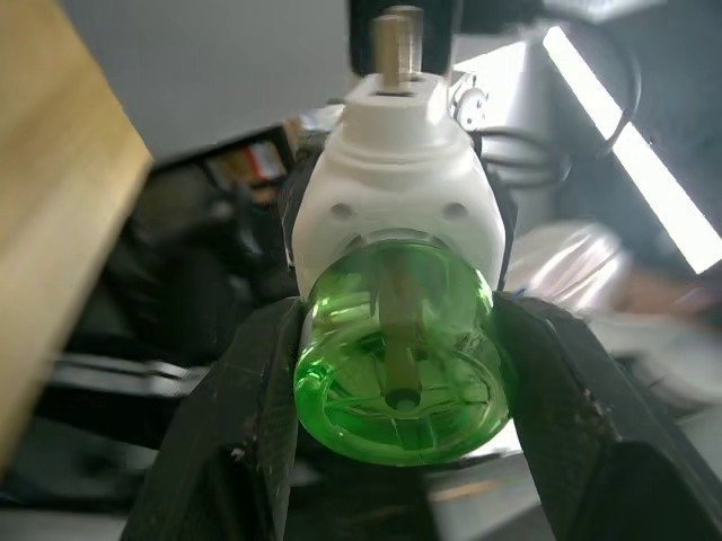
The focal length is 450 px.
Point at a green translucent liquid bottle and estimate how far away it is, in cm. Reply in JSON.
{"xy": [404, 382], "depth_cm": 7.8}
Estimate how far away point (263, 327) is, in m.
0.08
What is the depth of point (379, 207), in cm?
9.8
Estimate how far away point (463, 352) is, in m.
0.07
